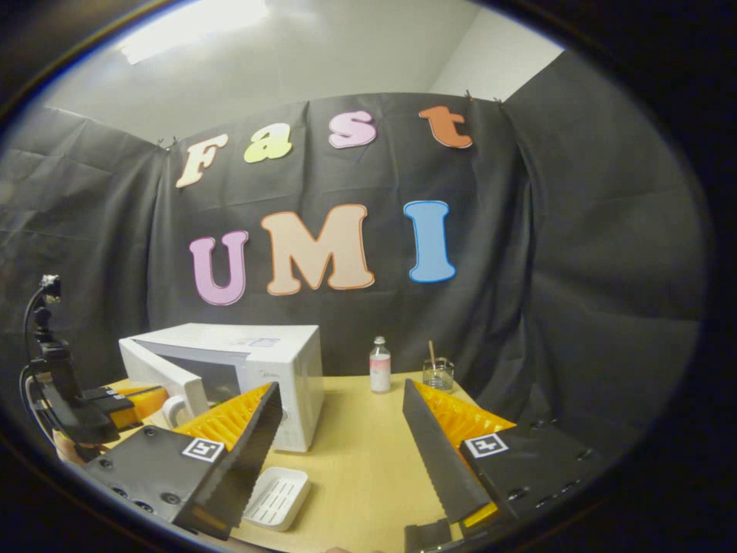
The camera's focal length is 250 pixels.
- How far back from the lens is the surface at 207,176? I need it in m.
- 0.837 m
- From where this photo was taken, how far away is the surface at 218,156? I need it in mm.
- 844 mm
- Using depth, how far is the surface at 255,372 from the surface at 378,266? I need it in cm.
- 55.0 cm
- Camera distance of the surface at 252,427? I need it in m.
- 0.081 m
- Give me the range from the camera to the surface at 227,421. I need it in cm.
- 8.4 cm
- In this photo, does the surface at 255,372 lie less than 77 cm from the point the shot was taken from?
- yes
